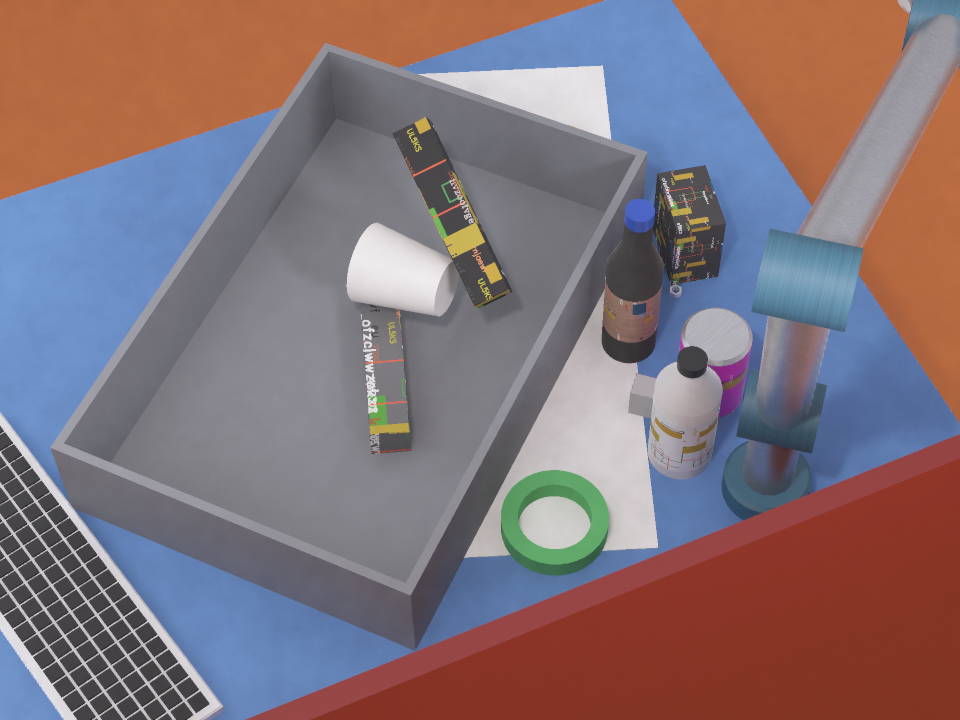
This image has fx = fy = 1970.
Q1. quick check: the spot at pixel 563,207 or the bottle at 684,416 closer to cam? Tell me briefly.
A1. The bottle at 684,416 is in front.

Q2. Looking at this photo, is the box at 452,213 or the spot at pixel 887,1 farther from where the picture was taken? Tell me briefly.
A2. Probably the spot at pixel 887,1.

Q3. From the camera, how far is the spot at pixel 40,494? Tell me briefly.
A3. Its depth is about 2.06 m.

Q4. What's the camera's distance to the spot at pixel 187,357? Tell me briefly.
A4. The spot at pixel 187,357 sits about 2.17 m away.

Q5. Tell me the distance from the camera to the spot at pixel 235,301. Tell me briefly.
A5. It's roughly 2.21 m from the lens.

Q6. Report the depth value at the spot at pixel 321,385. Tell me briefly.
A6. Maybe 2.15 m.

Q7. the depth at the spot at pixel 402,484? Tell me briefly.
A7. Maybe 2.08 m.

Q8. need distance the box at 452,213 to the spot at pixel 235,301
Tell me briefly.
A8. 0.30 m or so.

